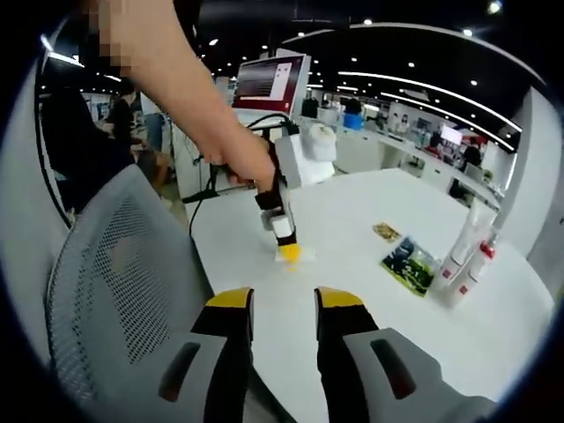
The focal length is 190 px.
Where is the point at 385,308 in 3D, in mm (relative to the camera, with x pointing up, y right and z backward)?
(-160, 161, -232)

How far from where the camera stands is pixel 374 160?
2513mm

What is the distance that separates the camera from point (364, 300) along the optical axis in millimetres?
248

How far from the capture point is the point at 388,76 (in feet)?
11.750

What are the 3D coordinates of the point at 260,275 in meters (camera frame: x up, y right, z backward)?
(-0.106, -0.037, -0.280)

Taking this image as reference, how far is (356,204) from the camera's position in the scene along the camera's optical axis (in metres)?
0.515

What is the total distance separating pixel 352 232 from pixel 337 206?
0.109 m

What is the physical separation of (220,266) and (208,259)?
0.027 m

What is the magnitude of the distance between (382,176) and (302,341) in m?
0.808

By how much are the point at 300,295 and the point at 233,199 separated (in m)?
0.299

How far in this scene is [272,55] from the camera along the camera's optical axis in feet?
1.789

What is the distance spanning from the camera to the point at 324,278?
284 millimetres

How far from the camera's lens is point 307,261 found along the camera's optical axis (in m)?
0.316

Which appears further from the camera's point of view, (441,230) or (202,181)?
(202,181)

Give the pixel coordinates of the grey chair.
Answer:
[115,291]

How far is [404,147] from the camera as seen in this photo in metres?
2.320

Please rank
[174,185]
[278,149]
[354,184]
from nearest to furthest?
[278,149] → [354,184] → [174,185]

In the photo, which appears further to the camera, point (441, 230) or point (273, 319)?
point (441, 230)
